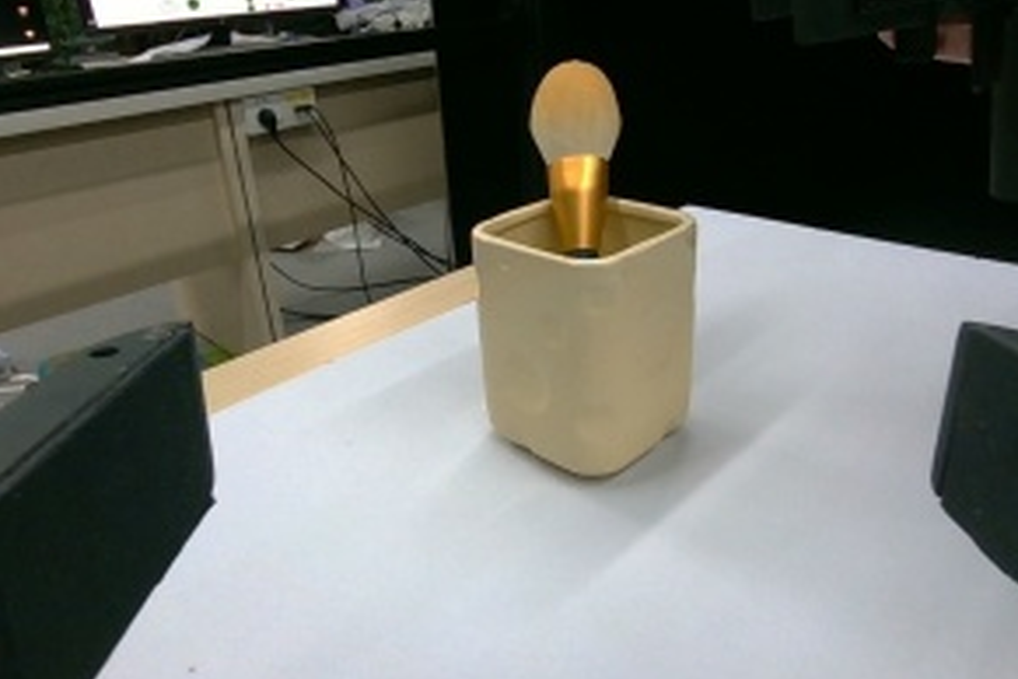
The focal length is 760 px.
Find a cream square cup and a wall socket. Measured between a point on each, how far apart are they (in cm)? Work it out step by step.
Cream square cup: pixel (585, 320), depth ≈ 30.4 cm
Wall socket: pixel (285, 99), depth ≈ 153.8 cm
Difference across the image ≈ 62.8 cm
Depth difference = 153.8 - 30.4 = 123.4 cm
Distance = √(difference across the image² + depth difference²) = √(62.8² + 123.4²) = 138.5 cm
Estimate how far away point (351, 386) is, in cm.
44.2
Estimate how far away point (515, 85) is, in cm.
143.5
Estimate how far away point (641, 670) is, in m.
0.25
